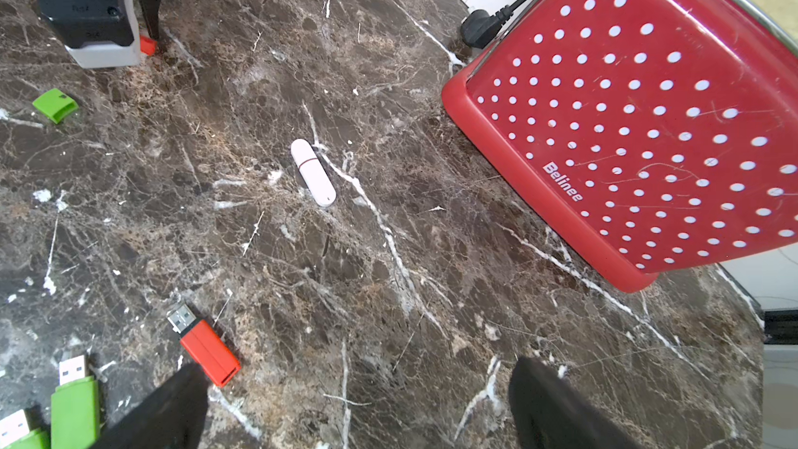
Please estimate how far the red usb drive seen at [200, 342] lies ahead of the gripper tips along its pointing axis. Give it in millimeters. 79 millimeters
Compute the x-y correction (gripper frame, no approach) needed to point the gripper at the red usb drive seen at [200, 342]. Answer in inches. 4.0 inches to the left, then 3.2 inches down
